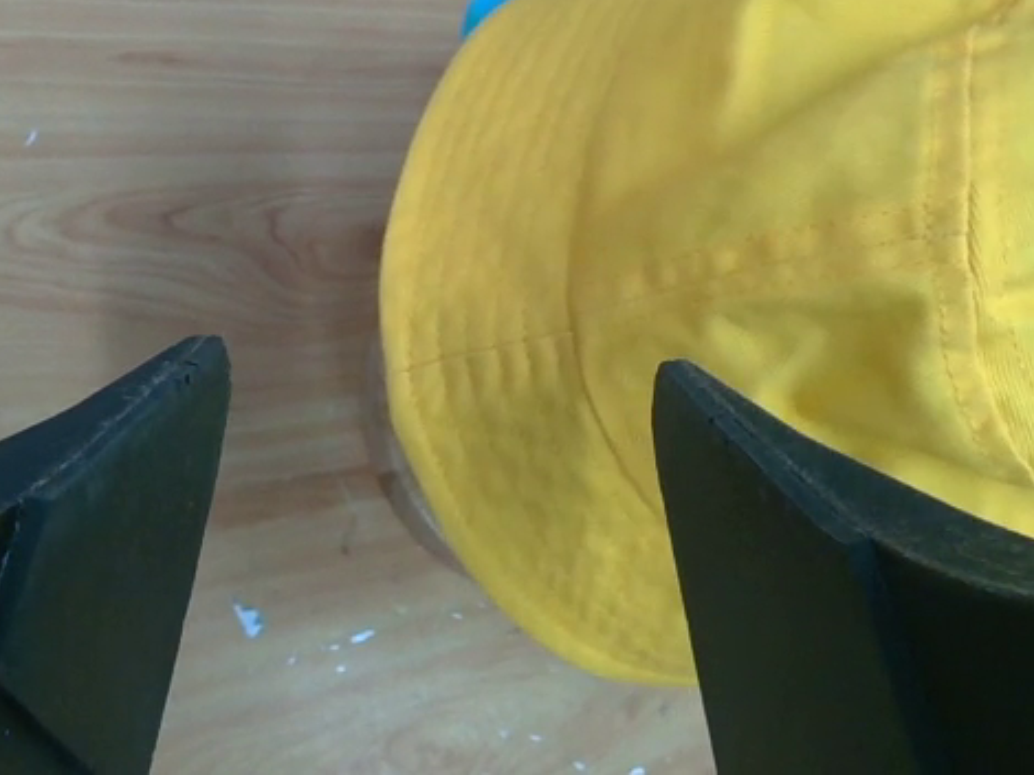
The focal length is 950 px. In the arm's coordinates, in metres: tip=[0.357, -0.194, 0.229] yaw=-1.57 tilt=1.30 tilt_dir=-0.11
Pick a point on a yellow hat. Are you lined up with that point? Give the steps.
Yellow hat: at (903, 181)
Where the gripper would land, going straight down: (206, 528)
Gap right in the picture ≈ 0.073 m
Gap up in the picture ≈ 0.035 m
Picture right, in the arm's axes = (cos(yaw), sin(yaw)) = (cos(-1.57), sin(-1.57)) = (0.001, -1.000)
Picture up, in the arm's axes = (-sin(yaw), cos(yaw)) = (1.000, 0.001)
Move = gap right * picture right + gap up * picture up = 0.073 * (0.001, -1.000) + 0.035 * (1.000, 0.001) = (0.035, -0.073) m
Goal = tip + move = (0.357, -0.194) + (0.035, -0.073) = (0.392, -0.267) m
Distance to move = sqrt(0.035^2 + (-0.073)^2) = 0.081 m
Lined up (within 0.02 m)? 0.081 >= 0.02, so no
